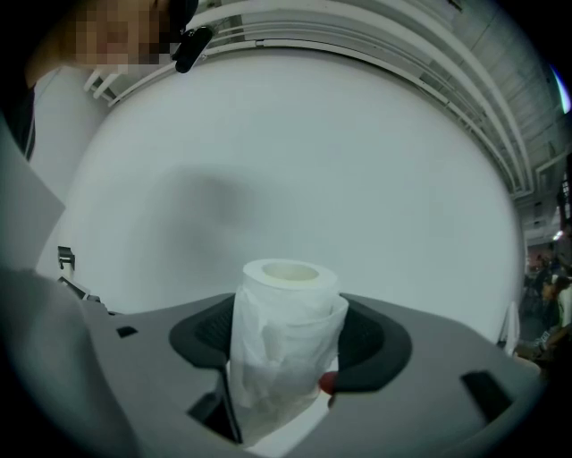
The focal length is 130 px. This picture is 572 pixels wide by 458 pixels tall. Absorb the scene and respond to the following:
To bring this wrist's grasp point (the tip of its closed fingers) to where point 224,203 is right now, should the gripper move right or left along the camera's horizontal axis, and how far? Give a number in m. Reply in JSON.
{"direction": "left", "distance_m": 0.130}

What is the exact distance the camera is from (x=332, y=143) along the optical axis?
0.313 m

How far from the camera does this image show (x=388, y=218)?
0.281 meters

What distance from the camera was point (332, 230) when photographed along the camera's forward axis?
0.899ft

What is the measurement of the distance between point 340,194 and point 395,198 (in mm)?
161

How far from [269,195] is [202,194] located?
161 mm

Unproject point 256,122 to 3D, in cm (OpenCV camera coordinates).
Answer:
(-8.5, -29.8, 32.3)

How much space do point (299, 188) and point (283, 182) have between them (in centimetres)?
3.8

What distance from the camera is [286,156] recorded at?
0.993 ft

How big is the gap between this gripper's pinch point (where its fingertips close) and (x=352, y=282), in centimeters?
22.2

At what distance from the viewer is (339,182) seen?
0.961ft

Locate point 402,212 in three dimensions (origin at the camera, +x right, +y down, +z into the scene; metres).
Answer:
(0.299, -0.039, 0.284)

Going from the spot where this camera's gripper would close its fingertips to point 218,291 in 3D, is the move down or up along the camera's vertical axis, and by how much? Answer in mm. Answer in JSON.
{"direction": "down", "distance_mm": 81}

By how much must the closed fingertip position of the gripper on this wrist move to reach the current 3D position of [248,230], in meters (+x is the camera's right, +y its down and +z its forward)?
(-0.071, -0.047, 0.165)

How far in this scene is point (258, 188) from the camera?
287mm

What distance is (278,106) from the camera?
1.113ft

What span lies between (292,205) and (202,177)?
23.4 cm

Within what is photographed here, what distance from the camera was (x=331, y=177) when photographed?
0.294 m

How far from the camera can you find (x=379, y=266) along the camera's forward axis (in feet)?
0.867

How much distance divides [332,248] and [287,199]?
138 millimetres

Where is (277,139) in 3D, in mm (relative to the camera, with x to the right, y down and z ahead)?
(-24, -229, 312)

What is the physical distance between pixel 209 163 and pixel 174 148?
6.66 inches
